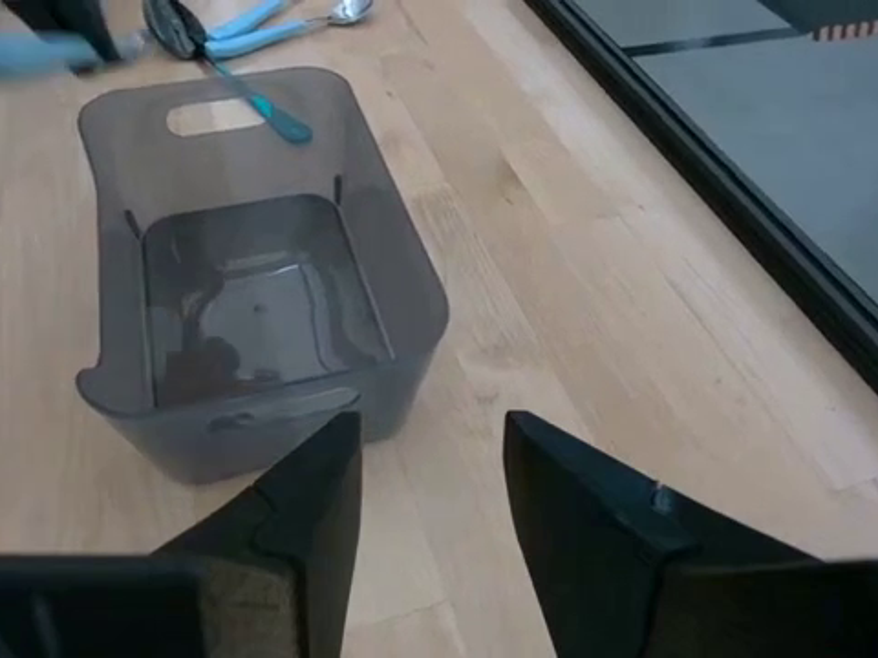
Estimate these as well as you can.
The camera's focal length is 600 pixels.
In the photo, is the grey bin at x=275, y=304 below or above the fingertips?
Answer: In the photo, the grey bin at x=275, y=304 is above the fingertips.
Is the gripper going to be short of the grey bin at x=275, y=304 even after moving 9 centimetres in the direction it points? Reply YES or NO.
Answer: YES
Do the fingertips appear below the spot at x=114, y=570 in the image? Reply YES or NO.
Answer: NO.
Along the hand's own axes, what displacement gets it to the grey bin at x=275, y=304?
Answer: It's 7 centimetres left, 4 centimetres down and 22 centimetres forward.
